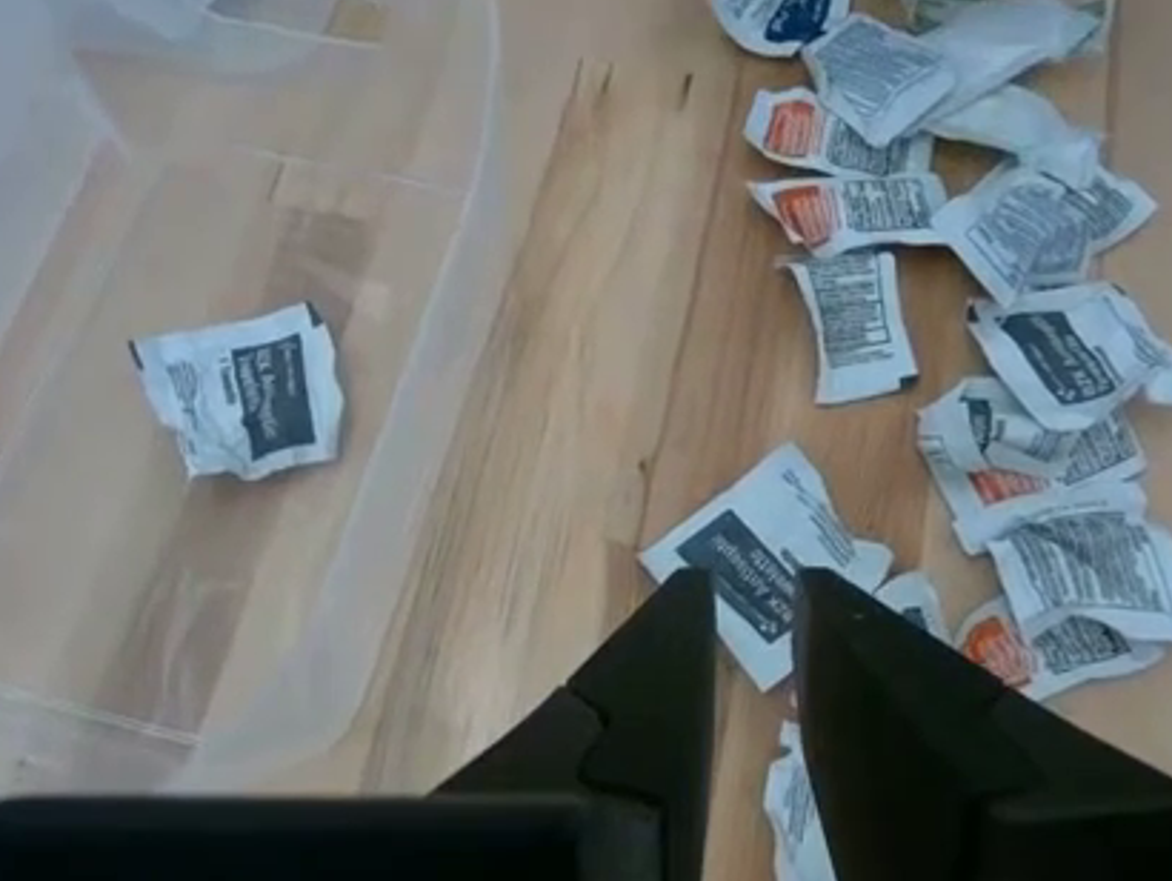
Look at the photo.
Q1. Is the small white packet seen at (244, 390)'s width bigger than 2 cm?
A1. Yes.

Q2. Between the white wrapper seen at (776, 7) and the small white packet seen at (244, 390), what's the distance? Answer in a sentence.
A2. Taking depth into account, the white wrapper seen at (776, 7) and the small white packet seen at (244, 390) are 21.3 cm apart.

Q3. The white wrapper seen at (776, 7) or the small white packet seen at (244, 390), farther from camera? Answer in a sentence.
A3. Of the white wrapper seen at (776, 7) and the small white packet seen at (244, 390), the camera is farther from the white wrapper.

